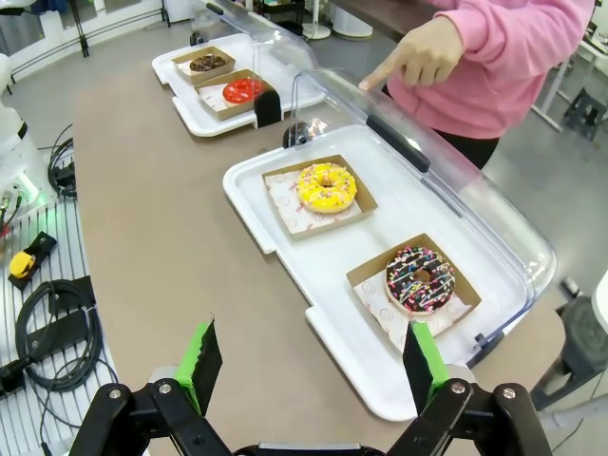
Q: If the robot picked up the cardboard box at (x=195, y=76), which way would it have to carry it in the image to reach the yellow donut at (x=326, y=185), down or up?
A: down
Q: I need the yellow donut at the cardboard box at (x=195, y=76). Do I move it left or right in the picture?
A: left
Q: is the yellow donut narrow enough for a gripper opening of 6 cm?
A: No
